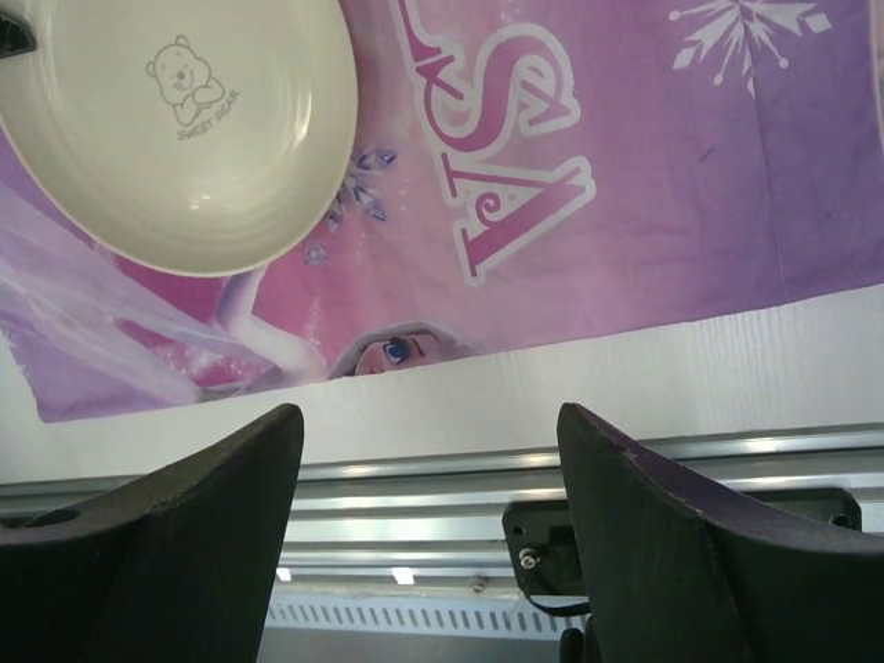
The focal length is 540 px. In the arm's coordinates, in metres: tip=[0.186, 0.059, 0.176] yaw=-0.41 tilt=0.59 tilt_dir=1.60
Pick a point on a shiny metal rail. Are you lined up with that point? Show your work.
Shiny metal rail: pixel (553, 484)
Going straight down, the gripper lands at: (513, 276)
Gap right in the picture ~ 0.032 m
Gap up in the picture ~ -0.134 m
Picture right, in the arm's axes = (cos(yaw), sin(yaw)) = (cos(-0.41), sin(-0.41)) = (0.917, -0.399)
Picture up, in the arm's axes = (-sin(yaw), cos(yaw)) = (0.399, 0.917)
Move = gap right * picture right + gap up * picture up = 0.032 * (0.917, -0.399) + (-0.134) * (0.399, 0.917) = (-0.024, -0.136) m
Goal = tip + move = (0.186, 0.059) + (-0.024, -0.136) = (0.162, -0.077) m
Length of the move = sqrt((-0.024)**2 + (-0.136)**2) = 0.138 m
Lined up (within 0.02 m)? 0.138 >= 0.02, so no
